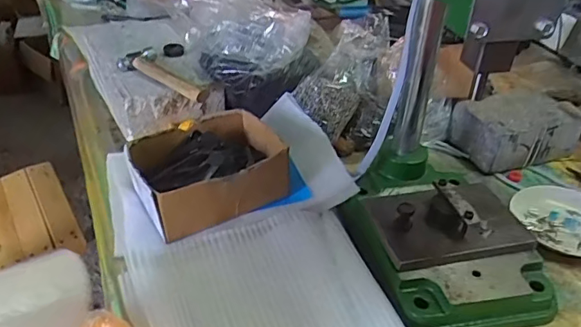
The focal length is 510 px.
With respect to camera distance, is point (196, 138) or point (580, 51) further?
point (580, 51)

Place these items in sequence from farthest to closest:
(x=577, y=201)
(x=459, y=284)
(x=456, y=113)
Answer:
1. (x=456, y=113)
2. (x=577, y=201)
3. (x=459, y=284)

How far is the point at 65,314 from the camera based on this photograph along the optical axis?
0.201 metres

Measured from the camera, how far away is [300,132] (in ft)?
2.136

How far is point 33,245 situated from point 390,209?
2.156 ft

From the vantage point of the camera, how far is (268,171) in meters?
0.540

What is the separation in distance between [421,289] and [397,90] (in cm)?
20.7

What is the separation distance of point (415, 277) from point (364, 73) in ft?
1.119

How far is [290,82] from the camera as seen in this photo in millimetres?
713

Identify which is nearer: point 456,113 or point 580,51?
point 456,113

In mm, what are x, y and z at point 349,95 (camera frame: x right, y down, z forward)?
(80, -92, 688)

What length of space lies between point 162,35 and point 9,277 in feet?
2.063

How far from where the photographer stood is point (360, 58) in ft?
2.360

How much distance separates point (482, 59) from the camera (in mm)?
395

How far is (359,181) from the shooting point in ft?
1.952

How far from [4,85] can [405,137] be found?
165.4 centimetres

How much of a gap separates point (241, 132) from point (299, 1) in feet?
1.593

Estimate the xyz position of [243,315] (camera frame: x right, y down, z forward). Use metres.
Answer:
(-0.044, 0.141, 0.471)

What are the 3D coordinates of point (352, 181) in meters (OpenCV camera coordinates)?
(0.073, 0.021, 0.594)

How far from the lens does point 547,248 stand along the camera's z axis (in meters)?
0.540

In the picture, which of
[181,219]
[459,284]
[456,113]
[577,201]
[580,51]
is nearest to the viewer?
[459,284]

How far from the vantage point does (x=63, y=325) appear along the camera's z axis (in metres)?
0.202

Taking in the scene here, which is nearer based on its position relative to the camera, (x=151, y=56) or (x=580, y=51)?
(x=151, y=56)
